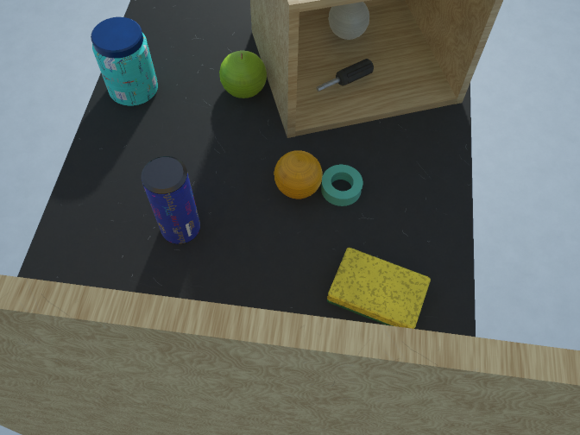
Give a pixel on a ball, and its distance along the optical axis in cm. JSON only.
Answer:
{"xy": [349, 20], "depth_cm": 91.1}

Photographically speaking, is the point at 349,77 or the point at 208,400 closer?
the point at 208,400

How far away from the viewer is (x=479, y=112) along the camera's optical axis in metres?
2.079

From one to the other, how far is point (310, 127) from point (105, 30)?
318 mm

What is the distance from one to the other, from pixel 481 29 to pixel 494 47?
1.606 meters

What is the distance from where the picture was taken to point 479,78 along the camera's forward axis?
7.087 ft

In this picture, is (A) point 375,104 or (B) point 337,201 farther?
(A) point 375,104

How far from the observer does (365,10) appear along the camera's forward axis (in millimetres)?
919

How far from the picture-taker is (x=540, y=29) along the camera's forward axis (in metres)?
2.298

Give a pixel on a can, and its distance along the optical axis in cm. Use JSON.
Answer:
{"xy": [171, 198], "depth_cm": 68.3}

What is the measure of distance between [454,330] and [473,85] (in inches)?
63.87

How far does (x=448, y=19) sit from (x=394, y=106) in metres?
0.153

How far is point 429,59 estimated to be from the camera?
94.5 cm

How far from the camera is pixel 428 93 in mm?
908

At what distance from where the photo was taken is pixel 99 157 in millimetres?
853

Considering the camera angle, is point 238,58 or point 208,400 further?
point 238,58

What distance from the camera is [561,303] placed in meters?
1.716

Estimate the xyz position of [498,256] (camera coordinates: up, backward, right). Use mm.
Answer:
(-123, -1791, 652)

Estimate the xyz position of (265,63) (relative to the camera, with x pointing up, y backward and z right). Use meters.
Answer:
(0.244, -0.921, -0.039)

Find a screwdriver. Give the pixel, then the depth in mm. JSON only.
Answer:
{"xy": [349, 74], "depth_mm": 894}
